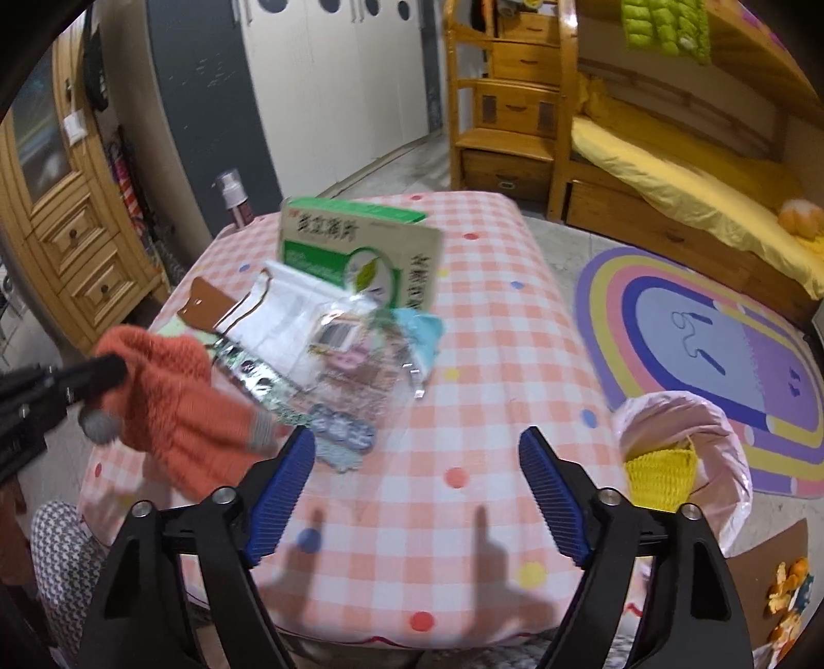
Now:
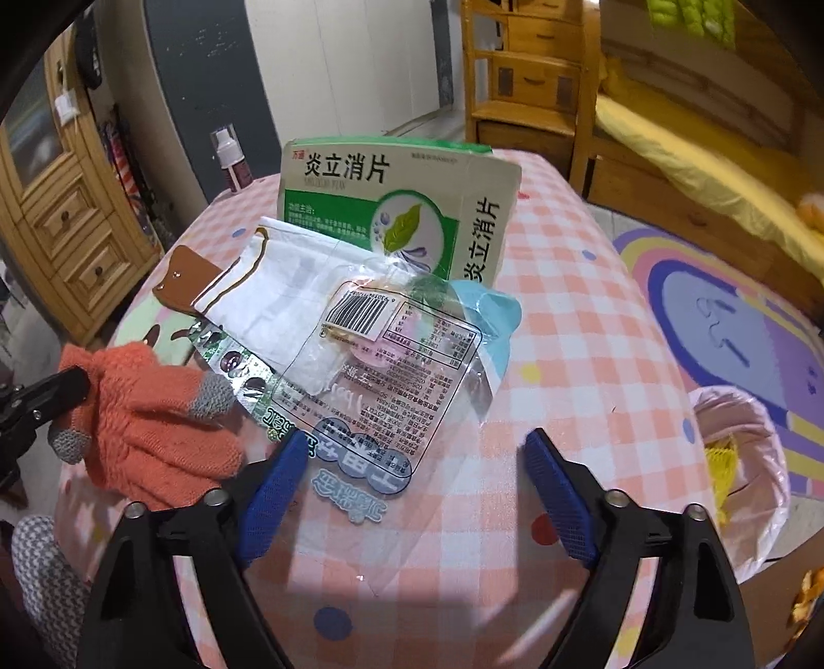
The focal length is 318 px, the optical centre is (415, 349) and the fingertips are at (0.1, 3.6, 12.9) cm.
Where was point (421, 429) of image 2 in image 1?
[379, 405]
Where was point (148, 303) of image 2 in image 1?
[173, 324]
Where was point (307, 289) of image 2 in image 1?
[300, 317]
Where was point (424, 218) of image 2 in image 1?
[379, 268]
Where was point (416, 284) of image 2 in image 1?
[372, 314]
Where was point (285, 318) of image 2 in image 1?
[285, 337]
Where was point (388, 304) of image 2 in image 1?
[353, 328]
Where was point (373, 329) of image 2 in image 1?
[343, 344]
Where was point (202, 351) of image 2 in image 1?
[225, 360]
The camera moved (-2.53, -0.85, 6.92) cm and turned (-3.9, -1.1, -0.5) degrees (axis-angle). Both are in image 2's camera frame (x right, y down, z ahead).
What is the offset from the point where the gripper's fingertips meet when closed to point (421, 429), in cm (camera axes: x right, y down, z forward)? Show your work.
Match in image 1: (379, 405)
Lens distortion: small
Without the rotation = (379, 405) rotated by (3.9, 1.1, 0.5) degrees = (385, 383)
Parallax in y = 383 - 429 = -46 px
Pixels from centre = 383 - 349 = 34 px
Depth = (focal length * move down - pixels from centre * move ahead) / parallax = (318 * (-0.85) - 34 * 6.92) / (-46) = (-270.3 - 235.28) / (-46) = -505.58 / (-46) = 11.0 cm
Right of the camera = (x - centre x) * depth / focal length = (421 - 415) * 11.0 / 318 = 0.2 cm
Down from the camera = (y - centre y) * depth / focal length = (429 - 349) * 11.0 / 318 = 2.8 cm
From the fingertips = (right, down, depth) - fingertips = (0.2, 2.8, 11.0) - (0.1, 3.6, 12.9) = (0.1, -0.8, -1.9) cm
Would the fingertips close on that exact spot? maybe
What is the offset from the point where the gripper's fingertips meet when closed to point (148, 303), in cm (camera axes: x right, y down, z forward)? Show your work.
Match in image 1: (173, 324)
Lens distortion: too large to triangulate
Estimated depth: about 18.5 cm
Right of the camera: about -21.4 cm
Down from the camera: about -3.7 cm
From the fingertips = (right, down, depth) - fingertips = (-21.4, -3.7, 18.5) - (0.1, 3.6, 12.9) = (-21.5, -7.3, 5.6) cm
Would the fingertips close on that exact spot? no
